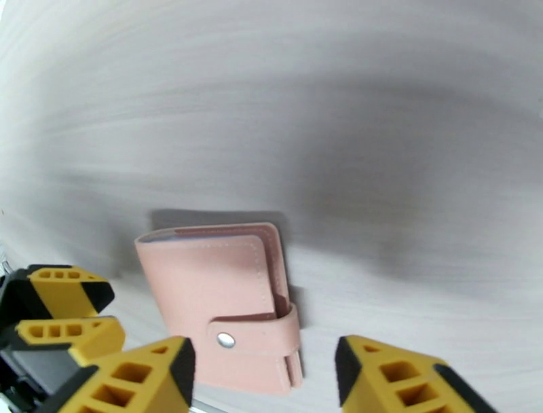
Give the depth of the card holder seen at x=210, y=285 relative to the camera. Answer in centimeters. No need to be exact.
13
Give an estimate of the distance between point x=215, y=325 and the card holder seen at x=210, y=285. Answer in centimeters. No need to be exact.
2
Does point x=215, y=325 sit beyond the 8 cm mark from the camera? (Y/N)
Y
